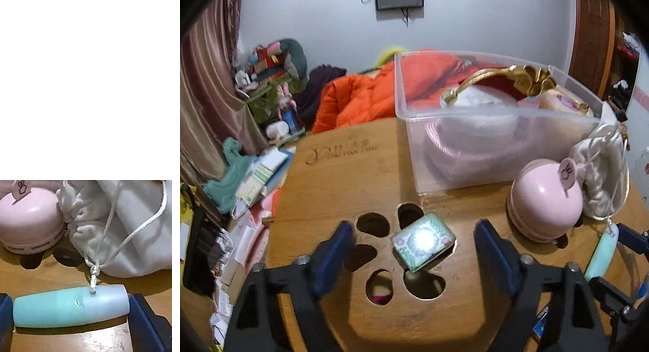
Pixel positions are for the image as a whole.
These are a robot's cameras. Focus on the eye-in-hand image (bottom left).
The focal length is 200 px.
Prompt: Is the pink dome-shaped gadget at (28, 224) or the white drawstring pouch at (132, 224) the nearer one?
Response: white drawstring pouch

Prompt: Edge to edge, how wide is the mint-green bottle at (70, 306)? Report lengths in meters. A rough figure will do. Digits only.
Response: 0.02

